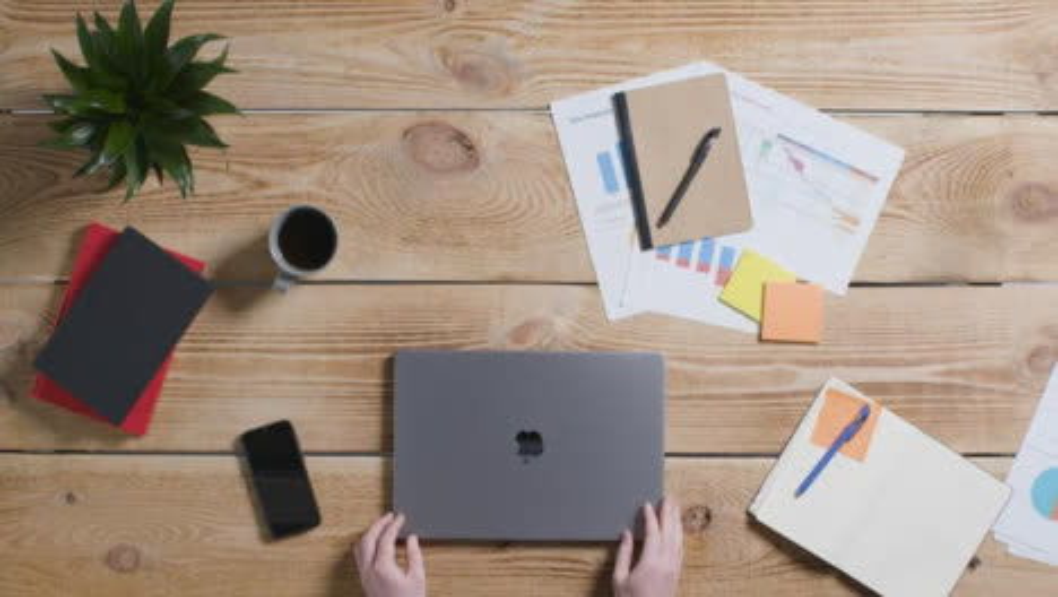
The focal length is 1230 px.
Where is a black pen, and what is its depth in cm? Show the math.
Location: (690, 175)
Endpoints: (658, 227), (717, 127)
Apparent size = √((717 - 658)² + (227 - 127)²) = 116 px
True size ≈ 15.2 cm
Distance from the camera = focal length · true size / apparent size = 1230 · 15.2 / 116 = 161.2 cm
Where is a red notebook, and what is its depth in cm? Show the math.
Location: (77, 281)
Endpoints: (98, 225), (107, 421)
Apparent size = √((107 - 98)² + (421 - 225)²) = 196 px
True size ≈ 25.8 cm
Distance from the camera = focal length · true size / apparent size = 1230 · 25.8 / 196 = 161.9 cm
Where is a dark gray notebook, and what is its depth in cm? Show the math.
Location: (123, 326)
Endpoints: (77, 396), (170, 256)
Apparent size = √((170 - 77)² + (396 - 256)²) = 168 px
True size ≈ 21.7 cm
Distance from the camera = focal length · true size / apparent size = 1230 · 21.7 / 168 = 158.9 cm
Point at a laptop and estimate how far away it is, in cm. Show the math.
Location: (527, 444)
Endpoints: (394, 448), (663, 439)
Apparent size = √((663 - 394)² + (448 - 439)²) = 269 px
True size ≈ 35.2 cm
Distance from the camera = focal length · true size / apparent size = 1230 · 35.2 / 269 = 161.0 cm
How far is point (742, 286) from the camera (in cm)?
162.7
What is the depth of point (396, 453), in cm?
160.5
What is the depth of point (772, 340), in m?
1.63
